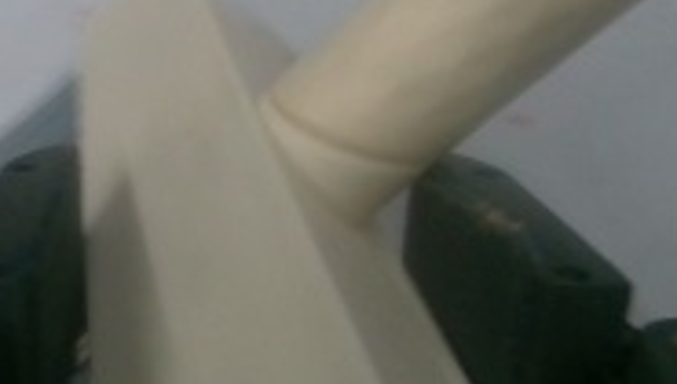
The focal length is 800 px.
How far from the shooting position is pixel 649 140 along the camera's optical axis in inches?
6.46

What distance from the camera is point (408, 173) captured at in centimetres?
9.8

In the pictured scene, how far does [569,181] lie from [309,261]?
3.61 inches

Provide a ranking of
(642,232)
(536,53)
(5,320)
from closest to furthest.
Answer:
(5,320) < (536,53) < (642,232)

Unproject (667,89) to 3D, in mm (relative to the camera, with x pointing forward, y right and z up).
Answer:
(168, 62, 20)

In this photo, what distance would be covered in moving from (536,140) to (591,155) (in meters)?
0.010

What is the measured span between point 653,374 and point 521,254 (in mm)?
15

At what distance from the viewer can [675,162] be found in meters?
0.162

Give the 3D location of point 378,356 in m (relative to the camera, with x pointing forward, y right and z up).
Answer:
(0.077, 0.003, -0.015)

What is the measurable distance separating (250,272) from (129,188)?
0.070ft

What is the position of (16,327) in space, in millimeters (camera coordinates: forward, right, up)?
(69, -29, -12)

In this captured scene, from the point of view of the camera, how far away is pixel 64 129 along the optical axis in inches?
6.79

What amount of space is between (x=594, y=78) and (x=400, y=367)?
0.109 meters

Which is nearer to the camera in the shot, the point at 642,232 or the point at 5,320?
the point at 5,320

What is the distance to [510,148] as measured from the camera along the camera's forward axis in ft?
0.540

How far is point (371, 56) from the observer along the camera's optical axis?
0.093 metres

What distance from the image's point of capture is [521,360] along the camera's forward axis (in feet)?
0.259

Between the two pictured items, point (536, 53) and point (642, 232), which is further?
point (642, 232)

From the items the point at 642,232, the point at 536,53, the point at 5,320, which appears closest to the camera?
the point at 5,320

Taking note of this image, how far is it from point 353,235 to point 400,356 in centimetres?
1.7

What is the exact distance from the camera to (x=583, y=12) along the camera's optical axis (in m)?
0.088

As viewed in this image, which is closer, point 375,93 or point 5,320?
point 5,320

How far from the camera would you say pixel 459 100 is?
92 mm
